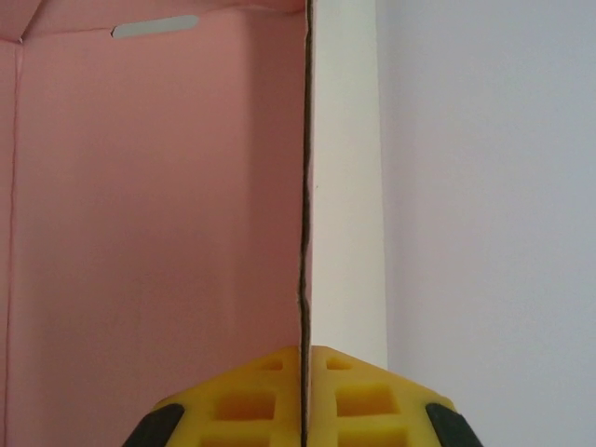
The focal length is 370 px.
* **measured depth of pixel column 534, row 335:** 445 mm
* **pixel column 440, row 265 depth estimate:** 489 mm
* **pixel column 510, row 125–pixel column 534, row 335 distance:** 258 mm
* **pixel column 555, row 176 distance to camera:** 399 mm
* **pixel column 521, row 207 z distance from camera:** 423 mm
* **pixel column 510, row 125 depth estimate:** 412 mm
* **Euclidean pixel column 547, row 110–pixel column 555, row 176:** 73 mm
